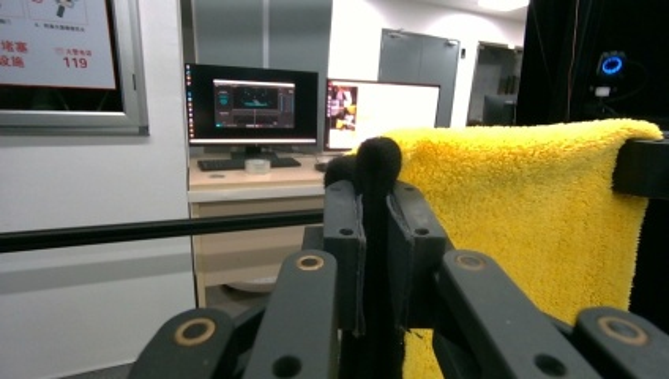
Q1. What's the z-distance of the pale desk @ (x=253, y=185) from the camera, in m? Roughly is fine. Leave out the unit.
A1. 1.26

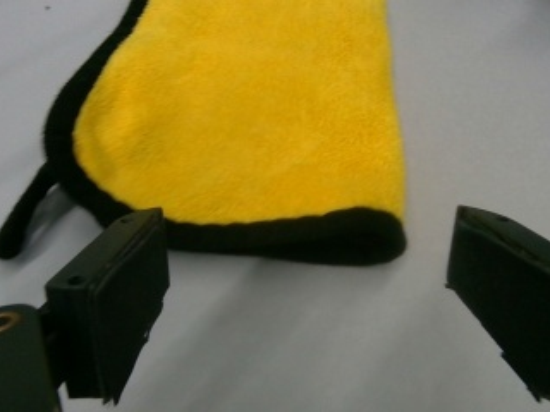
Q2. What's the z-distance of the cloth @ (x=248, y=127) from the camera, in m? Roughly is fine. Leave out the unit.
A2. 0.17

